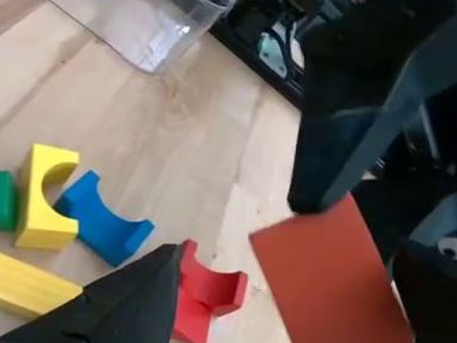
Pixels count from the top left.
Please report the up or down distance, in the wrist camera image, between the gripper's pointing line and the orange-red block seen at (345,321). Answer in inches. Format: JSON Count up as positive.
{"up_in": -0.4}
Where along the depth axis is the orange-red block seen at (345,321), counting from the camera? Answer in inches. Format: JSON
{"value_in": 3.9}
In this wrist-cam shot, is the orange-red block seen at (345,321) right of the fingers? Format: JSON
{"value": true}
